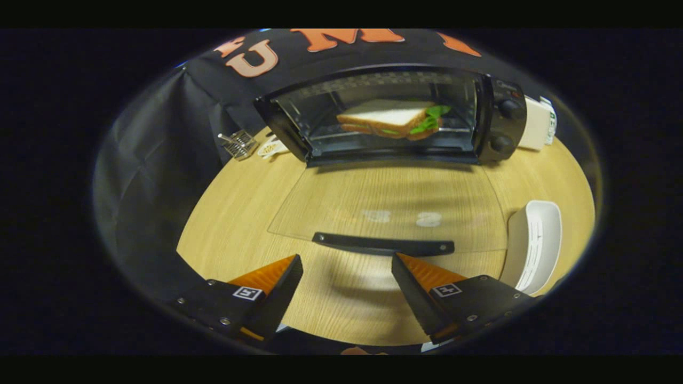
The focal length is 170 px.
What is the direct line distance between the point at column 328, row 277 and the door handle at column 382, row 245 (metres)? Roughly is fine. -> about 0.08 m
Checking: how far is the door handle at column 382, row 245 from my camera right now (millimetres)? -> about 200 mm
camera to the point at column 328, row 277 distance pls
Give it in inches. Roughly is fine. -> about 8 in
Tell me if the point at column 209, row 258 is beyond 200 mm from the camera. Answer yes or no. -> yes
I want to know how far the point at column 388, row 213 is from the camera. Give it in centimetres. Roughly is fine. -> about 23 cm
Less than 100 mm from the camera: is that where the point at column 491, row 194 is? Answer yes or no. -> no
